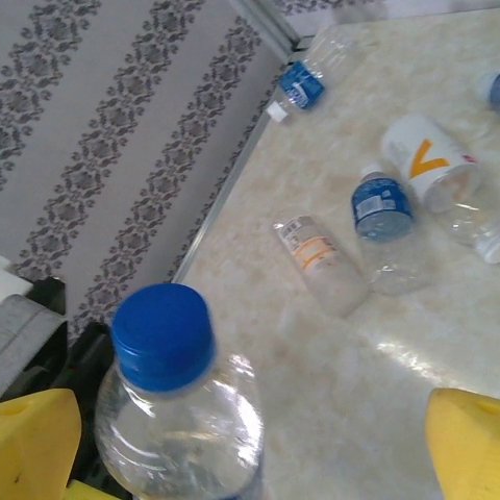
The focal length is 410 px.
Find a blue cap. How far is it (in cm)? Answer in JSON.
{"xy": [161, 335], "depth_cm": 12.2}
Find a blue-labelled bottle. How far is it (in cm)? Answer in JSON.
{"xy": [382, 208], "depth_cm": 43.7}
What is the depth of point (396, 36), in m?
0.595
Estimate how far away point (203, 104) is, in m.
0.758
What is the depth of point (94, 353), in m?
0.211
